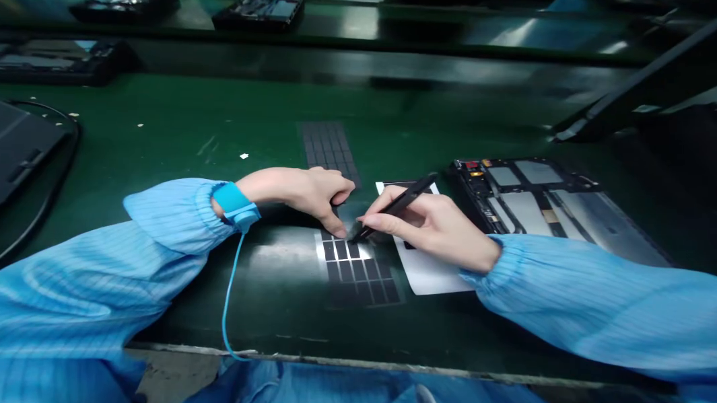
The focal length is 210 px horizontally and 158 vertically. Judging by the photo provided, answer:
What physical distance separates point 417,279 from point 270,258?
146 mm

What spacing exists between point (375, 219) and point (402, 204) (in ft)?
0.088

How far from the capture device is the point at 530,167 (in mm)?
305

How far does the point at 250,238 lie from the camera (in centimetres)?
20.5

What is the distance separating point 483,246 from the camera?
17.6cm

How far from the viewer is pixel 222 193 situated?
13.6 centimetres

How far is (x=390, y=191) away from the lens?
191mm

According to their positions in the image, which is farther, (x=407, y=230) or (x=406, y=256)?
(x=406, y=256)

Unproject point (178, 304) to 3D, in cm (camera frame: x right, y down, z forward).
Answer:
(-15.9, 12.3, 15.5)

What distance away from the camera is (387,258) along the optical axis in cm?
22.4

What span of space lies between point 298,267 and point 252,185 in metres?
0.118

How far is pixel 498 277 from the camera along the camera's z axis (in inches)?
6.79

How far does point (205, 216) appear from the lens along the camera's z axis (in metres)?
0.123

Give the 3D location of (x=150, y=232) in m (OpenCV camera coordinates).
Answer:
(-0.131, 0.026, 0.106)

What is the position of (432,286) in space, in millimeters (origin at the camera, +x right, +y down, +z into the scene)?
(66, 106, 217)

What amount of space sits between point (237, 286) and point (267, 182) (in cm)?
13.8

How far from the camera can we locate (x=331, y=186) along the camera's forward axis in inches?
7.59

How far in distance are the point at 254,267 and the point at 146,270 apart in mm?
94

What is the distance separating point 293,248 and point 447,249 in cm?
13.4
